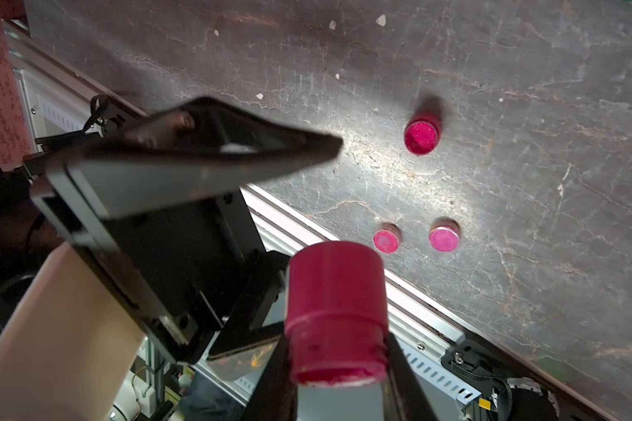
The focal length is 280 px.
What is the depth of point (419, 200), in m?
0.31
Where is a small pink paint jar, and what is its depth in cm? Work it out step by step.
Pixel: (334, 294)
Edges: (286, 314), (388, 314)
Apparent size = 388 − 286 = 102 px
Real size ≈ 3.1 cm
Depth = focal length × real size ÷ apparent size = 280 × 3.1 ÷ 102 = 8.5 cm
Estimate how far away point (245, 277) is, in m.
0.17
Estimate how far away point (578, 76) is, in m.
0.22
